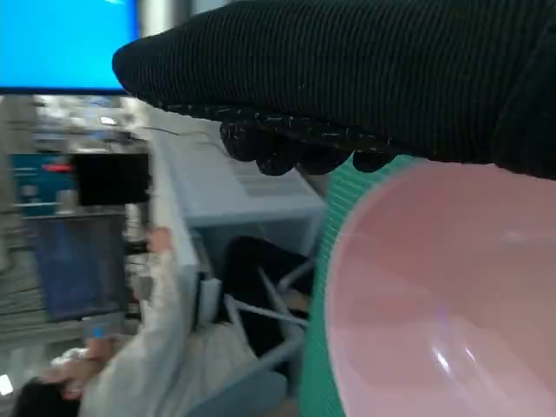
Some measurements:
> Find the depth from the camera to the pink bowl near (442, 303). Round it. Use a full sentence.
From the lens, the pink bowl near (442, 303) is about 0.19m away.
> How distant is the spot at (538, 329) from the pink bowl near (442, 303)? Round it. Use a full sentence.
distance from the pink bowl near (442, 303) to the spot at (538, 329) is roughly 0.04m
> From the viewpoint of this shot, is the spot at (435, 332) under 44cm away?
Yes
